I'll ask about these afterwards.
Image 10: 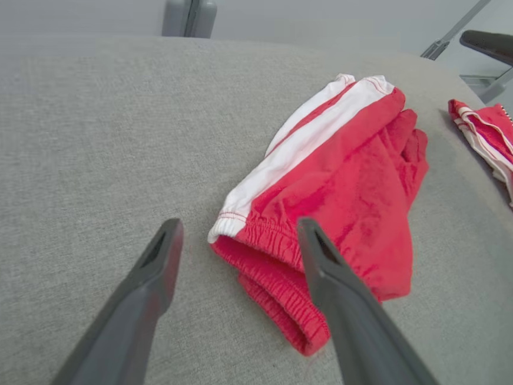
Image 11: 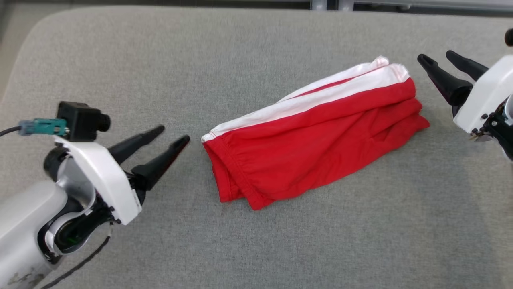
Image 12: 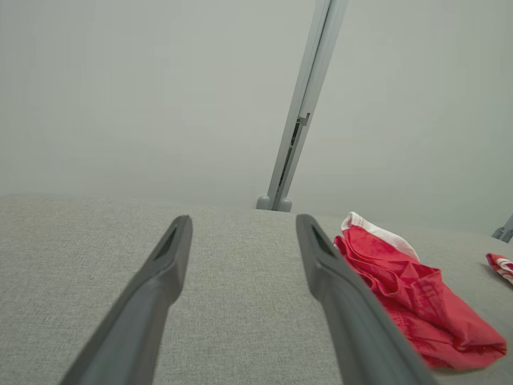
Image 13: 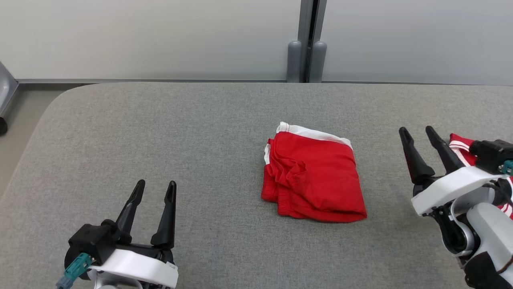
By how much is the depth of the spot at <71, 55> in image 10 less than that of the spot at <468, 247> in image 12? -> 256mm
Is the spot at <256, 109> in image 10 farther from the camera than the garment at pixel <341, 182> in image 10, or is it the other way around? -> the spot at <256, 109> in image 10
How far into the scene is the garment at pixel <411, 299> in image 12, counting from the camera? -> roughly 237mm
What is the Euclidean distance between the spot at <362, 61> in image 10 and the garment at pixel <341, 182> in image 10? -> roughly 325mm
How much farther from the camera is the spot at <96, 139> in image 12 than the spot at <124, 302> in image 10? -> 600mm
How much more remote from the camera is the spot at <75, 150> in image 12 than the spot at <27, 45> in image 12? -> roughly 115mm
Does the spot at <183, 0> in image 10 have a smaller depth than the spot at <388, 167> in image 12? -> yes
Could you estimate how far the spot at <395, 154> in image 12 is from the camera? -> roughly 831mm
